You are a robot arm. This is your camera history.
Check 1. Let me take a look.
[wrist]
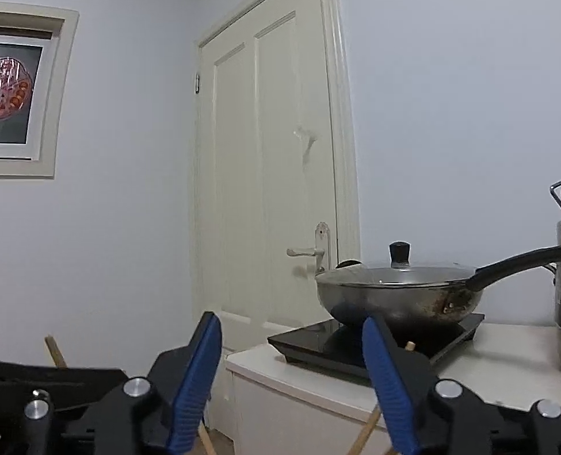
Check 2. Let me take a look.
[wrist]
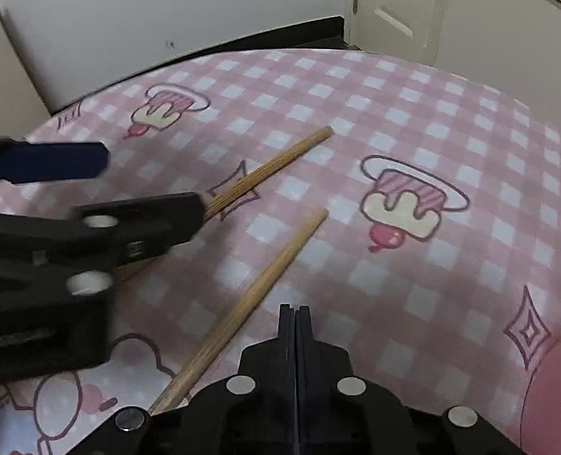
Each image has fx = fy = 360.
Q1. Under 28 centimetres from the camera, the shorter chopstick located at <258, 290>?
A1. Yep.

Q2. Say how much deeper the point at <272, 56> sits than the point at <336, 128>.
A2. That's about 4 centimetres.

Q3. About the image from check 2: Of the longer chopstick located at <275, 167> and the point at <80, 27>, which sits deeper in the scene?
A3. Looks like the point at <80, 27>.

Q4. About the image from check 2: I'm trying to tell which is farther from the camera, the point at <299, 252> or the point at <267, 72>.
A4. The point at <267, 72>, it's more distant.

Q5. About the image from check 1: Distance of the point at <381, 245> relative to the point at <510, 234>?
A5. Looks like 35 centimetres.

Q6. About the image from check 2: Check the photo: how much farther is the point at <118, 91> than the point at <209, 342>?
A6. My estimate is 10 centimetres.

